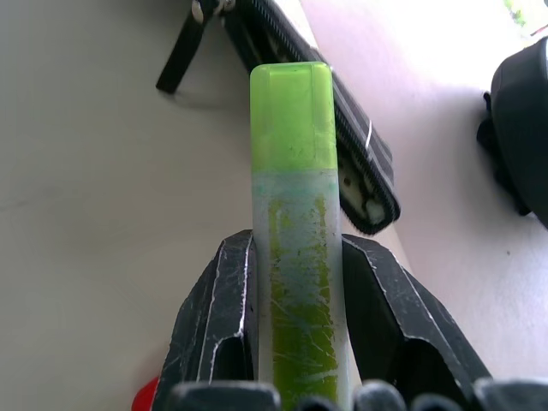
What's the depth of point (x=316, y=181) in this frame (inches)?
About 3.4 in
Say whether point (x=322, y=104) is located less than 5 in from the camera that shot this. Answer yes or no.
Yes
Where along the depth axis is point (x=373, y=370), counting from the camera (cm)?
About 6.7 cm
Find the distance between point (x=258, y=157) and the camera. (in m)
About 0.090 m
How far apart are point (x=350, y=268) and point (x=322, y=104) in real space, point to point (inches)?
About 1.7 in
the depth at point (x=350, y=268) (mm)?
About 83 mm
